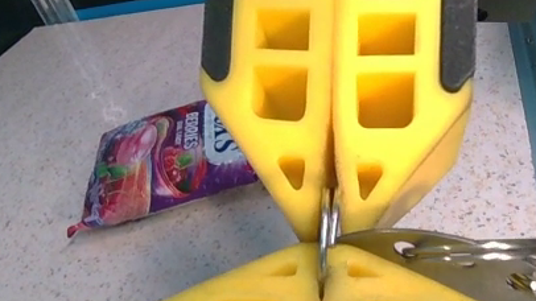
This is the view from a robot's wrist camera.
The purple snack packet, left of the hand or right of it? Left.
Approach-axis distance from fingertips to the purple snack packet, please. 10.0 in.
